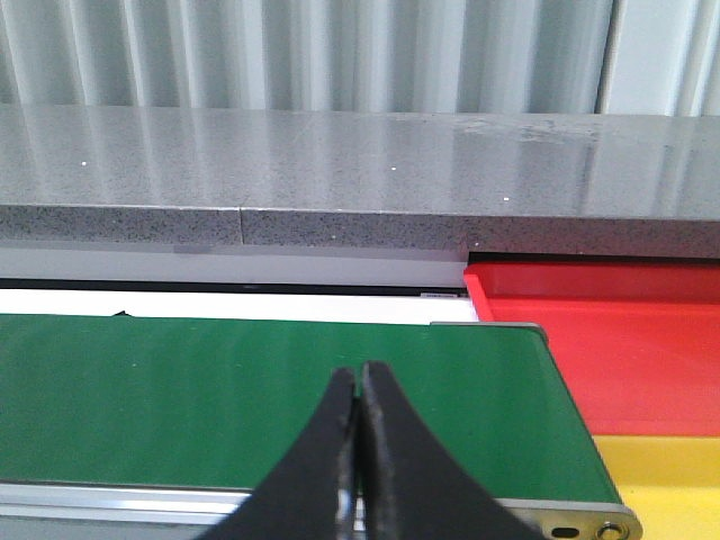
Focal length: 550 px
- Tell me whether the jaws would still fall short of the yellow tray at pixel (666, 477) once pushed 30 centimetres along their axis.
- no
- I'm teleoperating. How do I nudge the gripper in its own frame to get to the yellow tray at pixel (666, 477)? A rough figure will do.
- It's 18 centimetres right, 17 centimetres down and 17 centimetres forward.
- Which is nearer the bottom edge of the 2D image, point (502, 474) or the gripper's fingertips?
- Point (502, 474) is nearer the bottom of the 2D image than the gripper's fingertips.
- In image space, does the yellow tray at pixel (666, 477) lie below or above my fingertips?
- In the image, the yellow tray at pixel (666, 477) is below the fingertips.
